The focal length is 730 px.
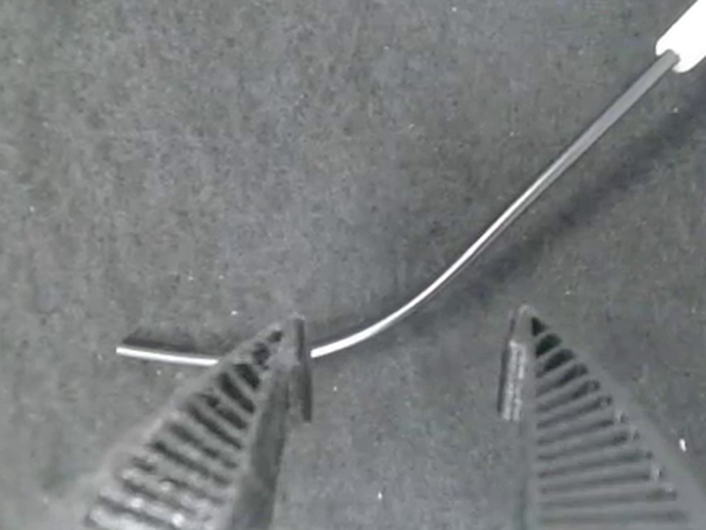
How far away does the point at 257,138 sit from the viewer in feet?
0.507

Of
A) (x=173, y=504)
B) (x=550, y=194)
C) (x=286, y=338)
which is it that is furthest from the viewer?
(x=550, y=194)

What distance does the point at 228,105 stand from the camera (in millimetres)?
155

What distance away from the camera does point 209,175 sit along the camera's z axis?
0.156 m

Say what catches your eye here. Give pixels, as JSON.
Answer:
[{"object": "thin black wire", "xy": [582, 151]}]

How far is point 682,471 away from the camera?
9.2 cm

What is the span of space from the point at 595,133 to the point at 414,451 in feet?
0.243

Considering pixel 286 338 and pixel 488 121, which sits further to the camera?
pixel 488 121

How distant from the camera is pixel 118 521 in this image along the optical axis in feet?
0.282

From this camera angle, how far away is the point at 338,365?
0.505ft

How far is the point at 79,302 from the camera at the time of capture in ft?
0.530

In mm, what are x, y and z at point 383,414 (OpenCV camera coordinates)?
(6, 31, 153)

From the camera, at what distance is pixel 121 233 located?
16.0 centimetres

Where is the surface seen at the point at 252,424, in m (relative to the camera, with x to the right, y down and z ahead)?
(-0.014, 0.022, 0.101)

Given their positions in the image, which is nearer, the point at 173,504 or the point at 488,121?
the point at 173,504

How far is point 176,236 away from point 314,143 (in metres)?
0.036

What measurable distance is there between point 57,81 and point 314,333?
0.078 meters

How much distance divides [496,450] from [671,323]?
0.043 meters
